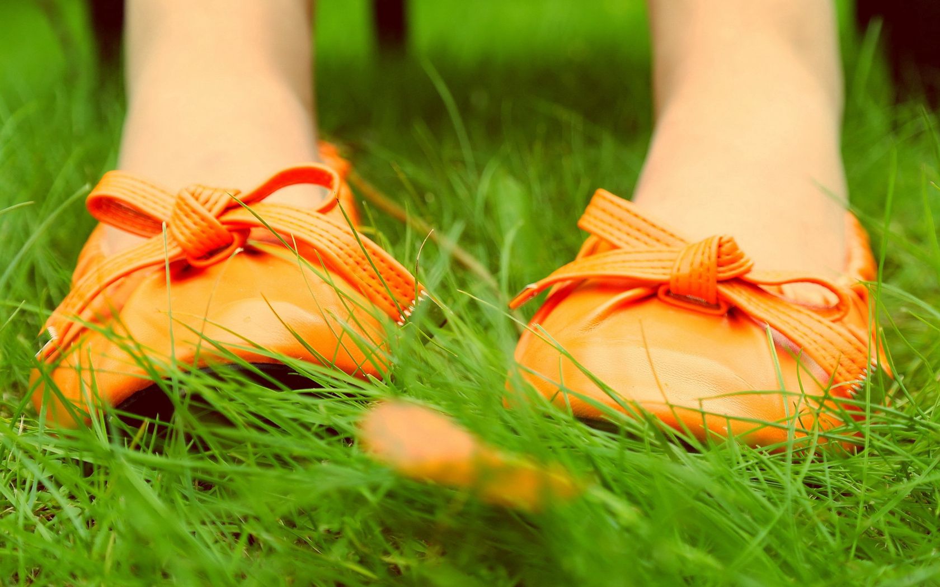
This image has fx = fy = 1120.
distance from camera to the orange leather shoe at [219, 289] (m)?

~0.265 m

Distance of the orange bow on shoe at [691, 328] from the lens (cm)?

~26.1 cm

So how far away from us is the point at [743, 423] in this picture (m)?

~0.244 m

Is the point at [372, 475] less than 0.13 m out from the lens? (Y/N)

N

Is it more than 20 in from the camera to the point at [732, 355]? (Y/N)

N

